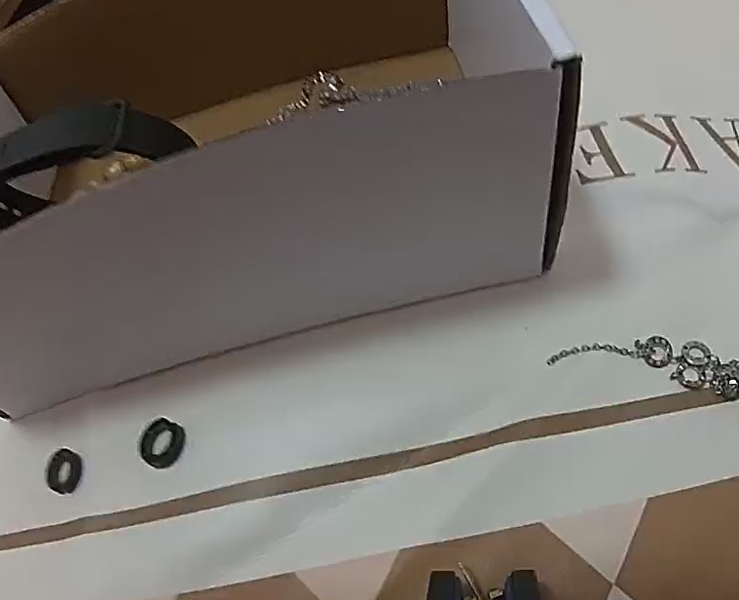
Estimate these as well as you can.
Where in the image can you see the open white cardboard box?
(240,258)
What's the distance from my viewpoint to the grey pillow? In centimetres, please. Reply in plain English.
I can't spot any grey pillow.
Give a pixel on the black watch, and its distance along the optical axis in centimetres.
(75,146), 16 cm
